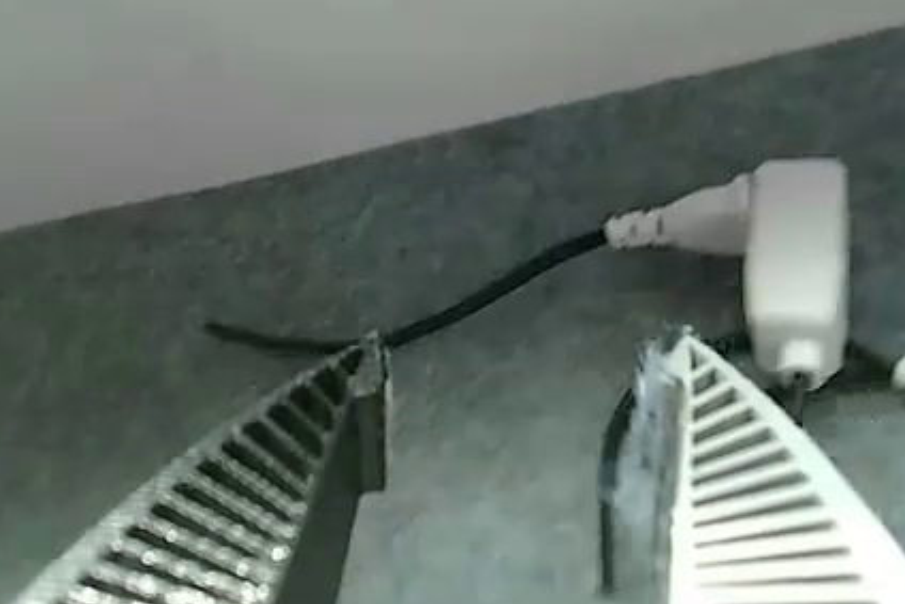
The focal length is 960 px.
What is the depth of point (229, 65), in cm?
29.8
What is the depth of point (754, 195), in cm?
23.4
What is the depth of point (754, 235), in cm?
22.7
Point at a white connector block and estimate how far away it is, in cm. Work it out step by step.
Location: (799, 197)
Edge pixels: (797, 161), (797, 383)
Apparent span = 383 - 161 = 222 px
Actual span: about 5.2 cm
Depth = focal length * actual span / apparent span = 960 * 5.2 / 222 = 22.5 cm
